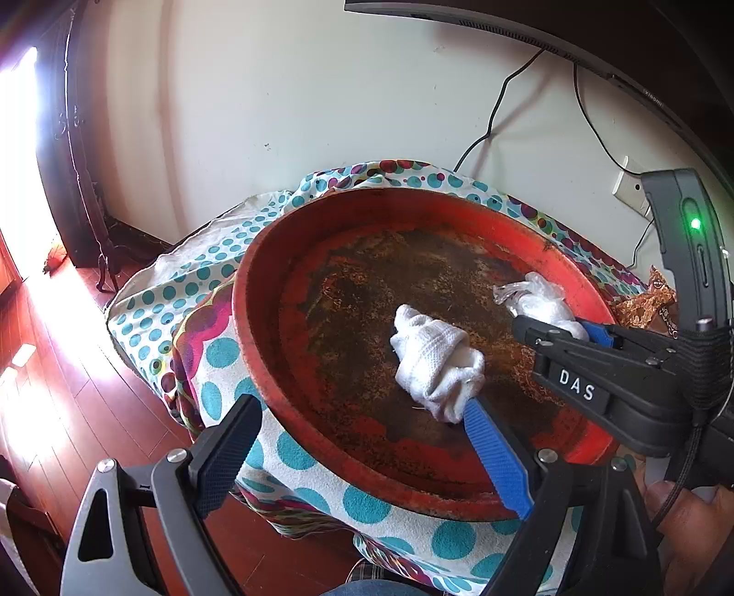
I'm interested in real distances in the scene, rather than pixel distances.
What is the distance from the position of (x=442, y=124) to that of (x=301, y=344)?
0.460m

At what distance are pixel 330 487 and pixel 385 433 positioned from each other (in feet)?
0.141

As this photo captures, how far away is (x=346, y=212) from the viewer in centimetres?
28.6

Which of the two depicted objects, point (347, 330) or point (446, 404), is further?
point (347, 330)

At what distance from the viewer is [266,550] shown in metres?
0.482

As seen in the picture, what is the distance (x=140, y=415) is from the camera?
649 mm

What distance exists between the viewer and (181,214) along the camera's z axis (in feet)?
2.981

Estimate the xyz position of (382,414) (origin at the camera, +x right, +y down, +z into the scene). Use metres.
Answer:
(0.012, 0.057, 0.156)

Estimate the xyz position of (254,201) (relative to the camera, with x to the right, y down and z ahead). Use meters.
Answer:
(-0.275, -0.294, 0.638)

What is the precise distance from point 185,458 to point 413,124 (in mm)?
555

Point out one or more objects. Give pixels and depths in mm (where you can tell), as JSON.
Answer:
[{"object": "cloth", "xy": [219, 349], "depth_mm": 172}, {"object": "big worn red tray", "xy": [256, 330]}, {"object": "rolled white sock", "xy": [435, 366], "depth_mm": 140}]

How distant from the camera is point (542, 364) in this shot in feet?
0.352

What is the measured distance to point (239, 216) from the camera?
590 millimetres

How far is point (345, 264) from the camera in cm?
24.8

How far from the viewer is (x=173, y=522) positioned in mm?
40

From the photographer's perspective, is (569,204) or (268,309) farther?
(569,204)

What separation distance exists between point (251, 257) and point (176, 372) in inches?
4.67

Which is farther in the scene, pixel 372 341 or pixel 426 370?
pixel 372 341
